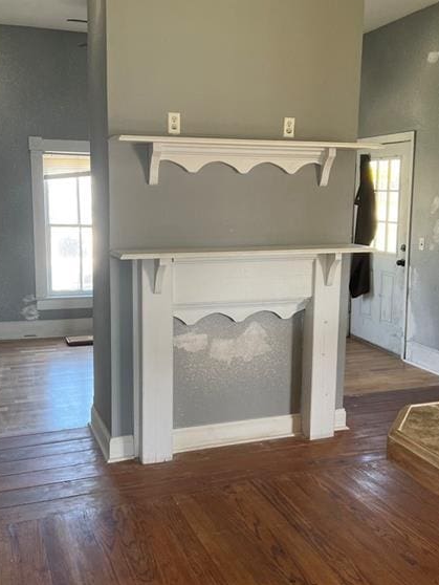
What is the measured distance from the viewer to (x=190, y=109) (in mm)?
2672

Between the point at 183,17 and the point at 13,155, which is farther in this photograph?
the point at 13,155

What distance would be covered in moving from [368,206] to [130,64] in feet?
10.1

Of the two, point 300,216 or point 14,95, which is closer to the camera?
point 300,216

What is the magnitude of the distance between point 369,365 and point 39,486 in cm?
292

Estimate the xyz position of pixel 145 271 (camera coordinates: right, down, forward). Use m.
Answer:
(-0.36, -0.10, 2.57)

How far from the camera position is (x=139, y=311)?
2638mm

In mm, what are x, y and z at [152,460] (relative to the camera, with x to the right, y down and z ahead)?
(-342, 850, 2766)

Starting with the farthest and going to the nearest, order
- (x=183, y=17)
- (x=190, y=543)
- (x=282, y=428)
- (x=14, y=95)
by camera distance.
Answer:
(x=14, y=95) > (x=282, y=428) > (x=183, y=17) > (x=190, y=543)

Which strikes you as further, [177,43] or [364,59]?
[364,59]

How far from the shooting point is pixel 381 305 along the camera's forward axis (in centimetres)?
502

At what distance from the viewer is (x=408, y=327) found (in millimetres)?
4675

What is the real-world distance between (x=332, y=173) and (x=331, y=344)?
3.11 feet

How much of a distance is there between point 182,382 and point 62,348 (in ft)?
7.45

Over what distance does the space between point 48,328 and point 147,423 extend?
2.78 metres

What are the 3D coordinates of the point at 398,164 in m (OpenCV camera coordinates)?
(1.53, -1.10, 4.69)

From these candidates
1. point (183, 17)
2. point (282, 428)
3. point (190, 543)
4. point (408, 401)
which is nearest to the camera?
point (190, 543)

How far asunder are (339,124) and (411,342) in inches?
91.1

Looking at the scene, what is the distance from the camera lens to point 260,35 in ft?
8.99

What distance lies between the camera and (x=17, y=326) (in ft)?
16.6

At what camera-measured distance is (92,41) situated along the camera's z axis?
2.81 m

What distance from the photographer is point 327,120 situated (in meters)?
2.96

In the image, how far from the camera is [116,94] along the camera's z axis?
252cm
